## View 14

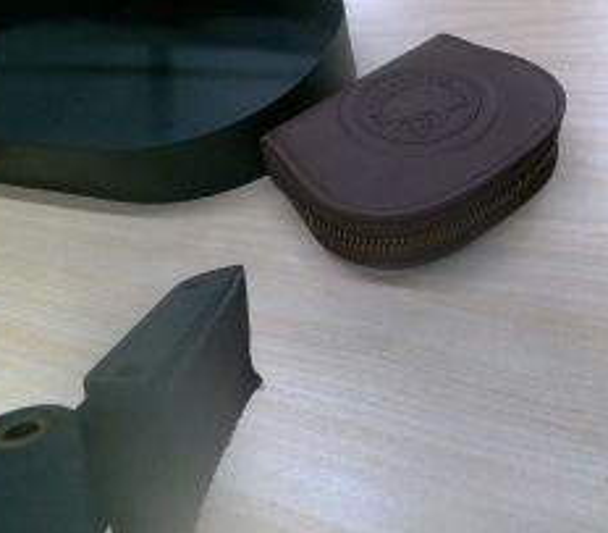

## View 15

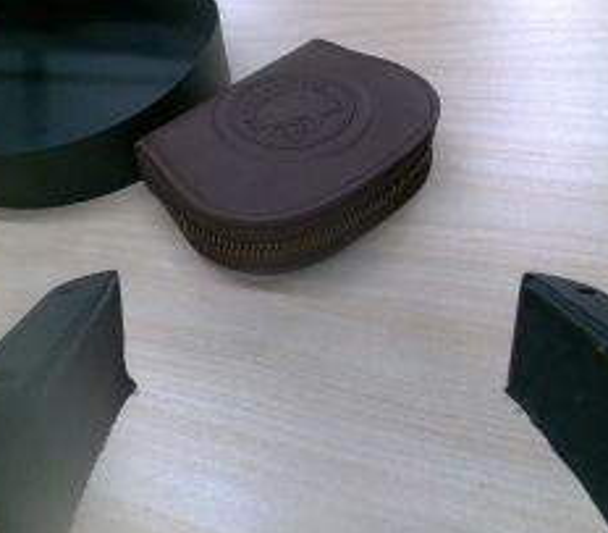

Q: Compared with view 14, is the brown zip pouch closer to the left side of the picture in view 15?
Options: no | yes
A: yes
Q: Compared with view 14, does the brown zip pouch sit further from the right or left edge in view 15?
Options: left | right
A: right
